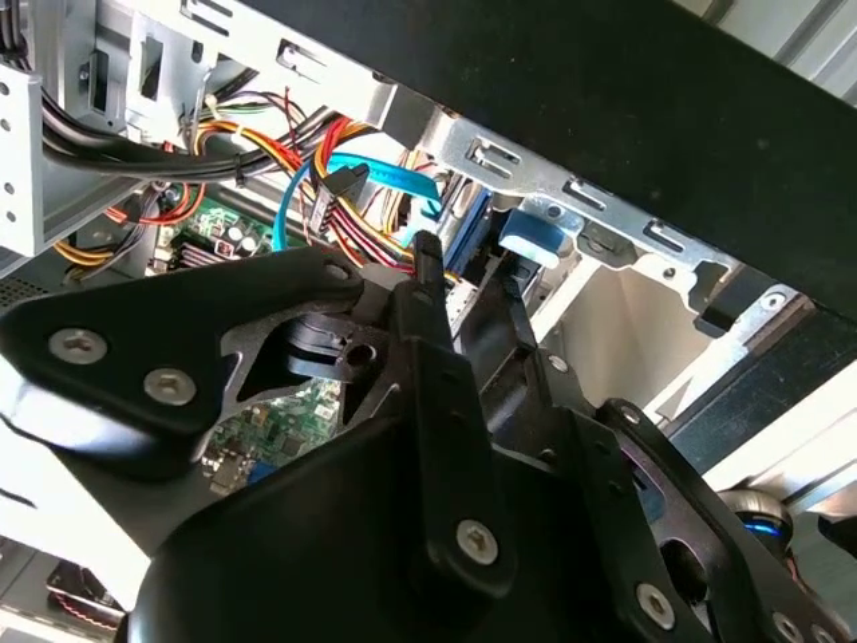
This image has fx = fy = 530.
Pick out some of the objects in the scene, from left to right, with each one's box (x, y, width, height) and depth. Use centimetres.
silver metal bracket: [116, 0, 282, 127], 11.4 cm
silver metal bracket: [126, 12, 92, 129], 23.1 cm
green circuit board: [175, 198, 97, 50], 32.3 cm
green circuit board: [208, 379, 132, 89], 42.9 cm
black metal panel: [246, 0, 611, 317], 10.5 cm
blue flat cable: [272, 153, 169, 99], 19.4 cm
silver metal bracket: [418, 109, 321, 203], 14.3 cm
black metal panel: [667, 309, 190, 164], 14.1 cm

